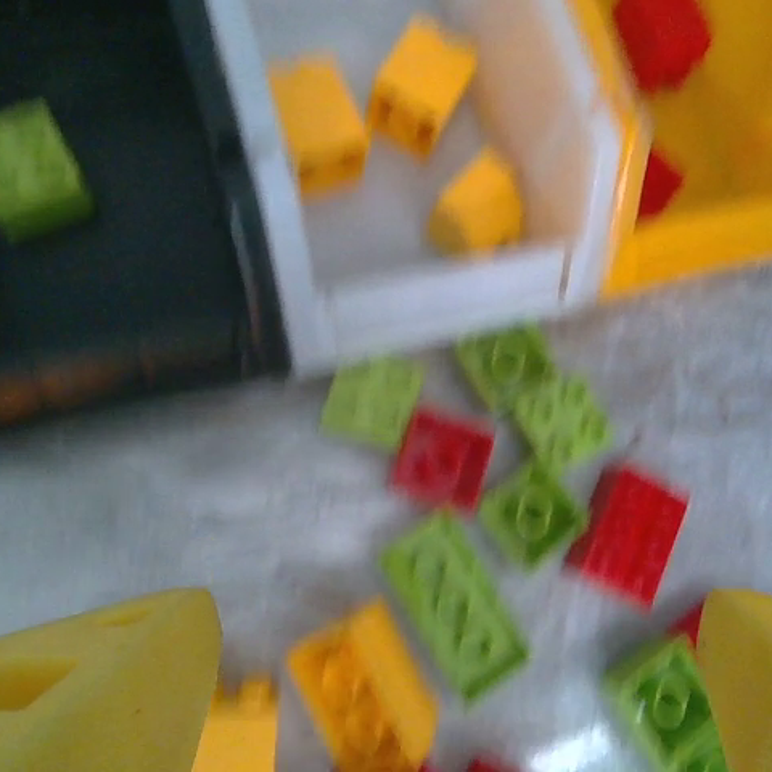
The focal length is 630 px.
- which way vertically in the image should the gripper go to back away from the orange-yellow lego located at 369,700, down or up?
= up
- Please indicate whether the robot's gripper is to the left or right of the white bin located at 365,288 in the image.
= right
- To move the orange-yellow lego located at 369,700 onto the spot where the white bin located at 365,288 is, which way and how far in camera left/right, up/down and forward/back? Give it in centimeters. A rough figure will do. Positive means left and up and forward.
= 0, 14, 1
